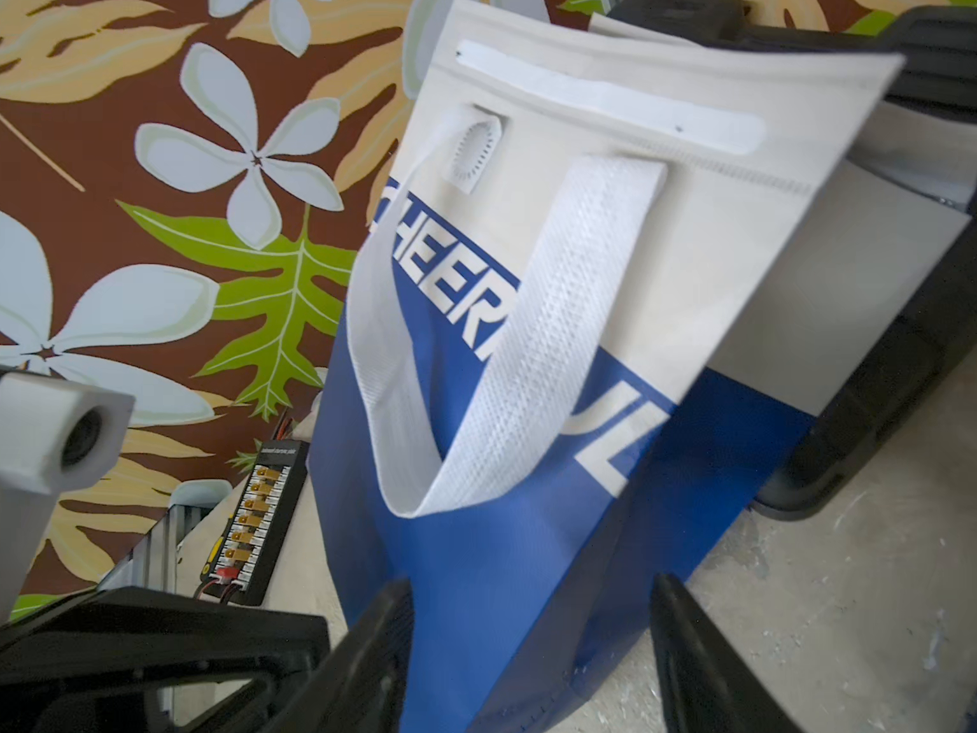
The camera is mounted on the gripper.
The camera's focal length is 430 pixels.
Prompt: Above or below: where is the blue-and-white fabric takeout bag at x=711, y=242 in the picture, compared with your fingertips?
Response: The blue-and-white fabric takeout bag at x=711, y=242 appears above the fingertips in the picture.

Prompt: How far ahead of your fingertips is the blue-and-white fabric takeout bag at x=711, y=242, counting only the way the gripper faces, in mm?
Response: That'd be 43 mm.

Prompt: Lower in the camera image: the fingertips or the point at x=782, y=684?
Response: The point at x=782, y=684 is lower in the camera image.

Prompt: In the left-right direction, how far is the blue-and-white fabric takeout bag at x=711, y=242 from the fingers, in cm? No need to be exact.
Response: My estimate is 4 cm to the right.

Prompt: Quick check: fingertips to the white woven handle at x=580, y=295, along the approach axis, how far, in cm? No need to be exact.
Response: 4 cm in the pointing direction.

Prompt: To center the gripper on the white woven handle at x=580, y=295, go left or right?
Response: It's right for the white woven handle at x=580, y=295.

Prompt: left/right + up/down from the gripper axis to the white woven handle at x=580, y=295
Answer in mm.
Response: Go 13 mm to the right and 52 mm up.

